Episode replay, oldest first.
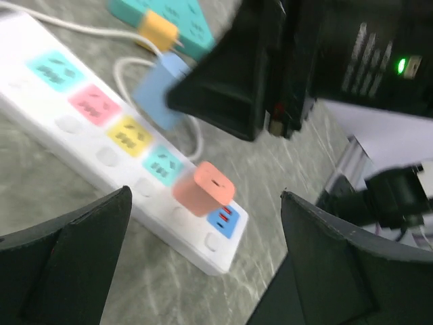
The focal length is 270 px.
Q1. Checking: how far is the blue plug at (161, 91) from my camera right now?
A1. 0.20 meters

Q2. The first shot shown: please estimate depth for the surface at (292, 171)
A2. 0.45 meters

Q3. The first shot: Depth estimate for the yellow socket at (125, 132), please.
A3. 0.25 meters

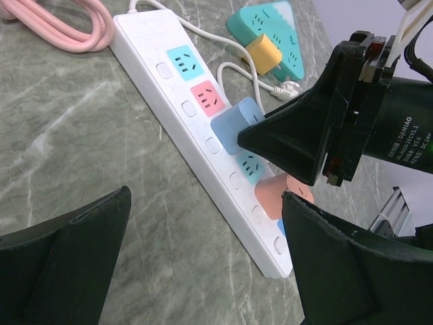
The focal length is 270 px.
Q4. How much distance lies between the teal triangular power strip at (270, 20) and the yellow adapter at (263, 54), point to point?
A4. 0.07 meters

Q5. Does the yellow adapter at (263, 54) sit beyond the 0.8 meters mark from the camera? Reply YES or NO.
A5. NO

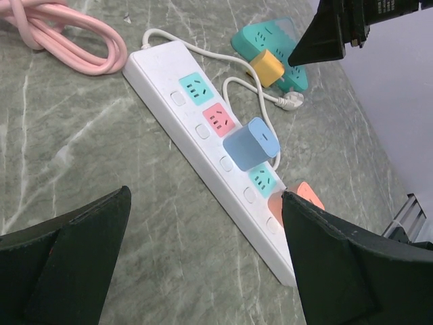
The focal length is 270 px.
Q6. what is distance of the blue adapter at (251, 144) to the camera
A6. 0.26 meters

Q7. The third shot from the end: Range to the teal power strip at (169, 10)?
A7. 0.35 meters

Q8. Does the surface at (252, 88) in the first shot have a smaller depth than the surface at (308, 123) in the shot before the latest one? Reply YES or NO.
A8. YES

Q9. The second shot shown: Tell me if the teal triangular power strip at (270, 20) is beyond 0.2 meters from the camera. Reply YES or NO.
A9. YES

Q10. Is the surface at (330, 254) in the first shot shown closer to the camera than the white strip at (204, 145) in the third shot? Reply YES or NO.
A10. YES

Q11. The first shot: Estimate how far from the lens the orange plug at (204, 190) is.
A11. 0.23 meters

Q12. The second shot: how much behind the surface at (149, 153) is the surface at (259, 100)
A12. 0.13 meters

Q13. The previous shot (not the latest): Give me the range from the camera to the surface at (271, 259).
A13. 0.27 meters

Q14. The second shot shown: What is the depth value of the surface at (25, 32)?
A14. 0.20 meters

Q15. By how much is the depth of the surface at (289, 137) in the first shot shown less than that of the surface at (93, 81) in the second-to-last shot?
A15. 0.07 meters

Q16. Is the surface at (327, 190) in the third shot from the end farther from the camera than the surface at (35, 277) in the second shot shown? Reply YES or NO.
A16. YES

